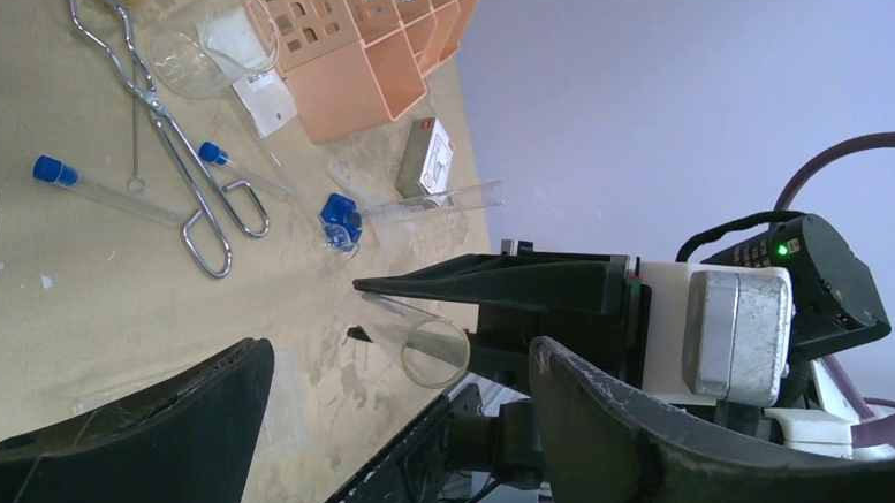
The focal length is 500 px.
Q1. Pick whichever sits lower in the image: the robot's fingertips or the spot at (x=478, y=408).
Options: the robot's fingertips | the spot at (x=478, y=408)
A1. the spot at (x=478, y=408)

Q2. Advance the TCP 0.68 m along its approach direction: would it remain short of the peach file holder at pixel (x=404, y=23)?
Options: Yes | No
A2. No

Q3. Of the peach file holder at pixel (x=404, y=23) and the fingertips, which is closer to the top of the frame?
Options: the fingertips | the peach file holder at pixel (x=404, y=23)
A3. the peach file holder at pixel (x=404, y=23)

